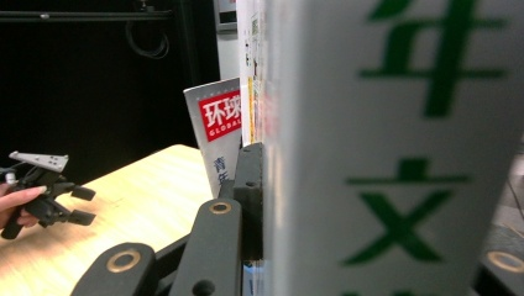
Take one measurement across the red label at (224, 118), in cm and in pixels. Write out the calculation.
Actual size ≈ 4.6 cm
Endpoints: (218, 96), (228, 132)
Size in pixels = √((228 - 218)² + (132 - 96)²) = 37 px
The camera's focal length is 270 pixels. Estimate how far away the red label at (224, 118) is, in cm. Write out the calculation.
Distance from the camera = focal length · actual size / size in pixels = 270 · 4.6 / 37 = 33.6 cm
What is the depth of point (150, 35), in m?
1.653
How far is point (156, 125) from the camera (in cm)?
186.3
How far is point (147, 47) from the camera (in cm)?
166.0
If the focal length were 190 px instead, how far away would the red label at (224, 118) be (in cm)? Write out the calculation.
Distance from the camera = focal length · actual size / size in pixels = 190 · 4.6 / 37 = 23.6 cm
